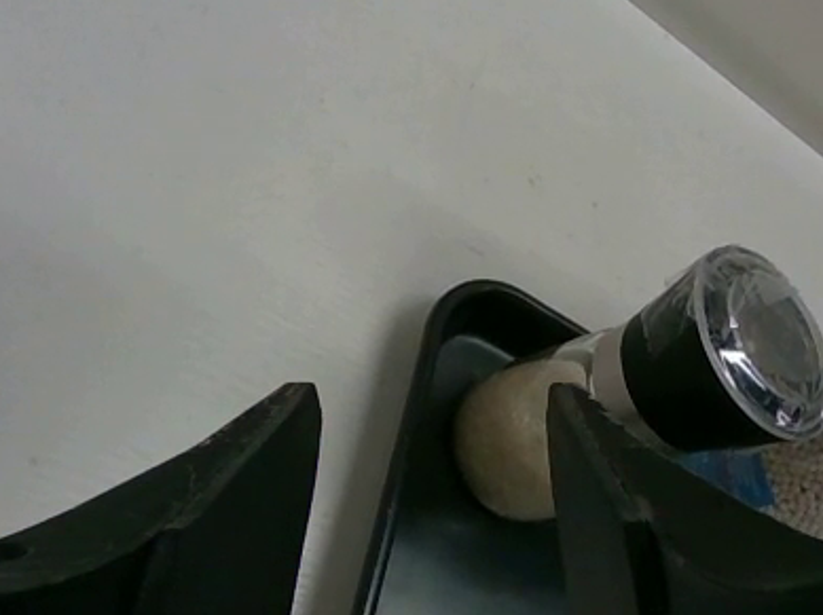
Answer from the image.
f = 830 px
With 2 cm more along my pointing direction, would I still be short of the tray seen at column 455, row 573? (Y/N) Y.
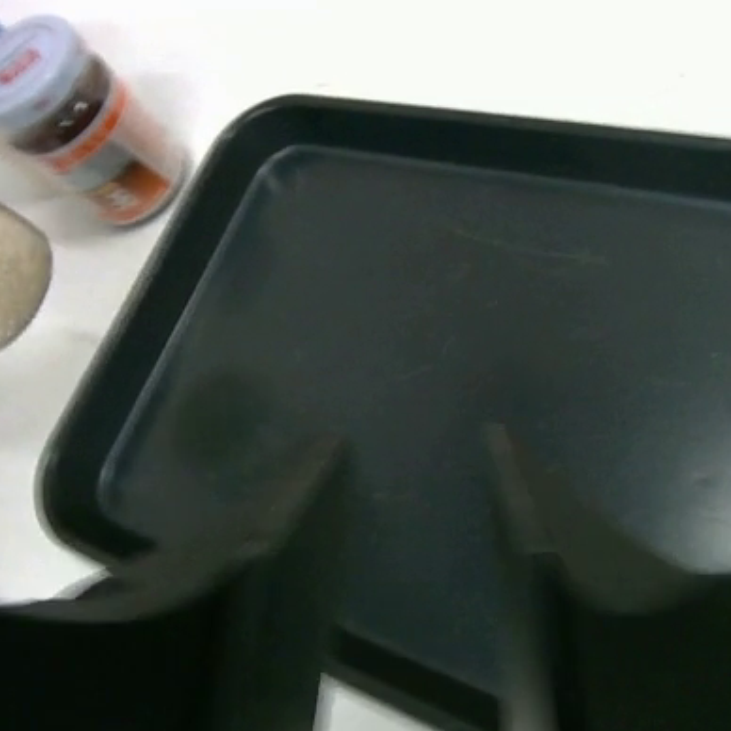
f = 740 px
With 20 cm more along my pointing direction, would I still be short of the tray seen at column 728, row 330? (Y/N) N.
